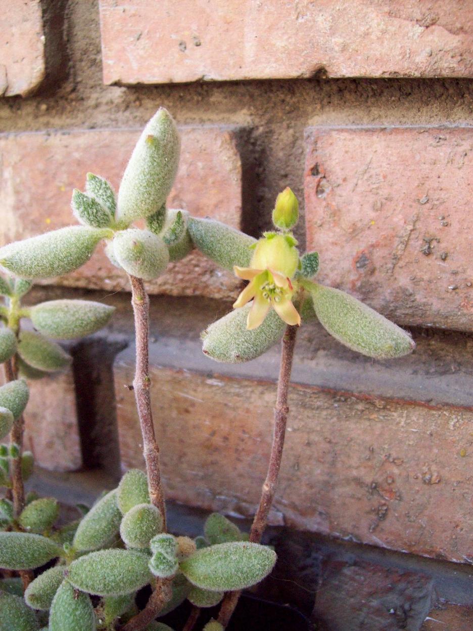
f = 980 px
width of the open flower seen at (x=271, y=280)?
Approximately 19 mm

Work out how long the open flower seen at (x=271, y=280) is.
Approximately 31 mm

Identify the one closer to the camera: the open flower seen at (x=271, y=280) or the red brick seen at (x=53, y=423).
The open flower

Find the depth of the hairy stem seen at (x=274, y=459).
Approximately 358 mm

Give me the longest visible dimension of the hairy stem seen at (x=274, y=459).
Approximately 112 mm

